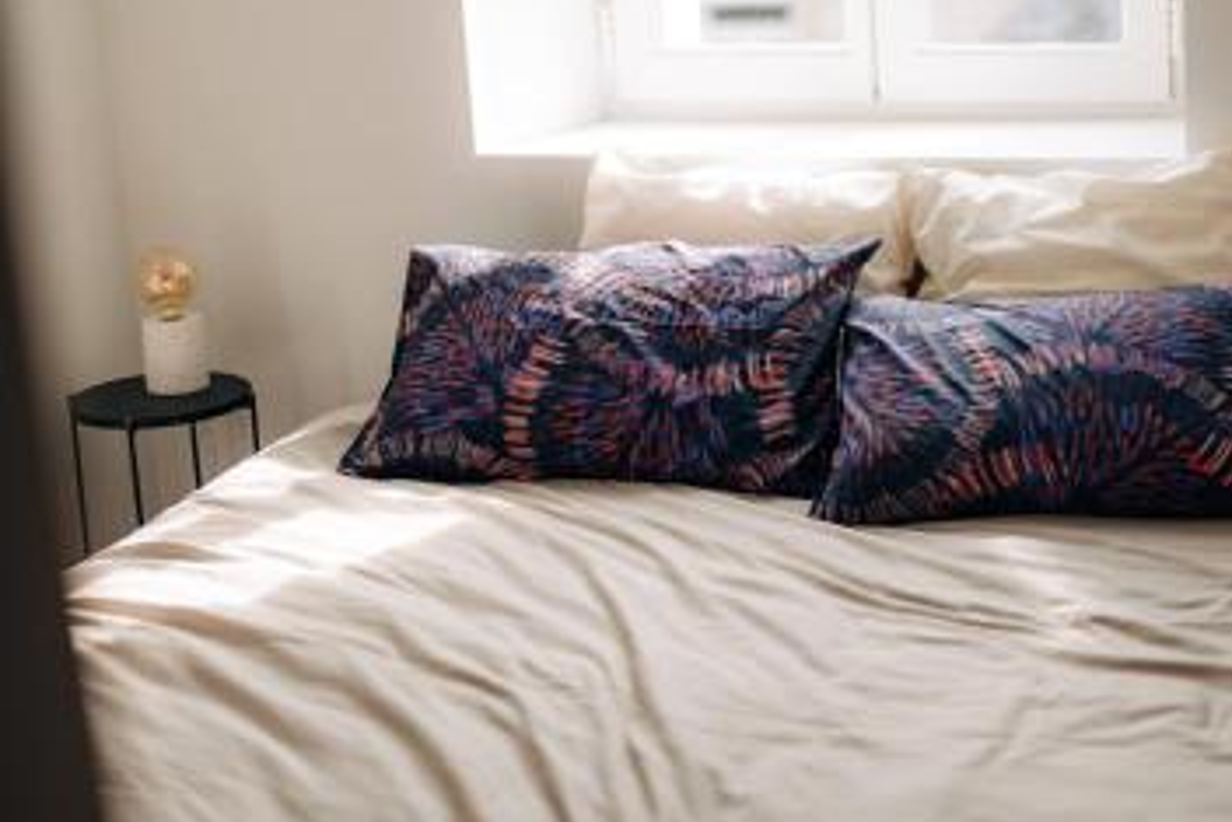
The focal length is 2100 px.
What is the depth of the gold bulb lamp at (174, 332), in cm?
317.0
